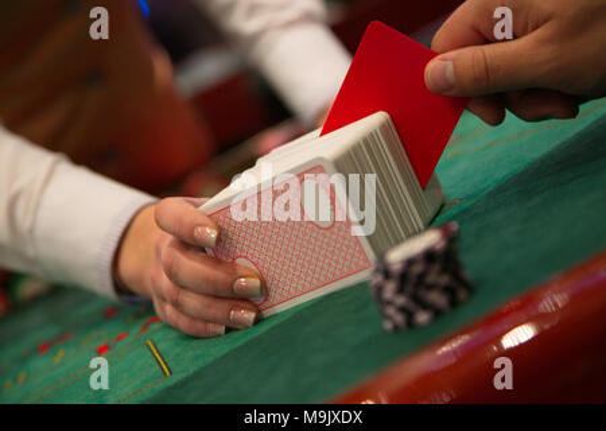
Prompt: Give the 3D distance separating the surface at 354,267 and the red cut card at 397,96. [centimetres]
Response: 8.1 cm.

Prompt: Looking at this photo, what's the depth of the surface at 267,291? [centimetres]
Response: 37.4 cm.

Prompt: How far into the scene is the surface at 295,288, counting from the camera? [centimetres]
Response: 36.8 cm.

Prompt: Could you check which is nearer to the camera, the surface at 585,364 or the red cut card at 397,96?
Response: The surface at 585,364.

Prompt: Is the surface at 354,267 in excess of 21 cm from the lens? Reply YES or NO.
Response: YES.

